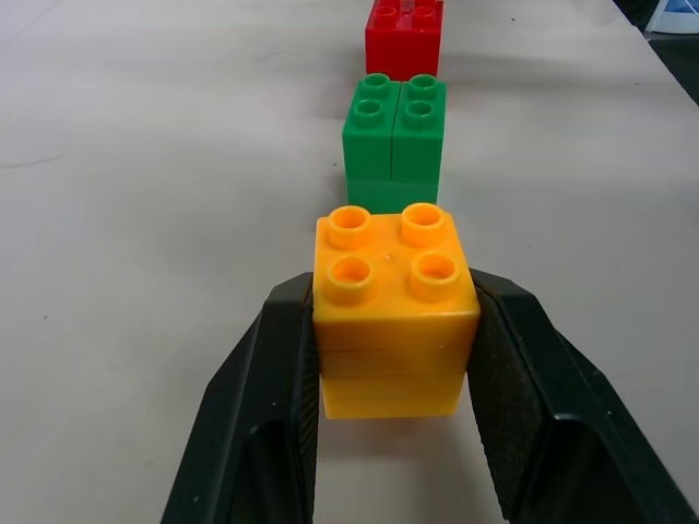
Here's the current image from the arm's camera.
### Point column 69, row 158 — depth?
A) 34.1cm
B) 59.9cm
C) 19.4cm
C) 19.4cm

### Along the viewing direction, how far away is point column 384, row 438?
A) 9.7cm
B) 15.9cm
A) 9.7cm

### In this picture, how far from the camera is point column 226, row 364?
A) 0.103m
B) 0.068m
B) 0.068m

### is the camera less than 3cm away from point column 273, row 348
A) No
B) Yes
A) No

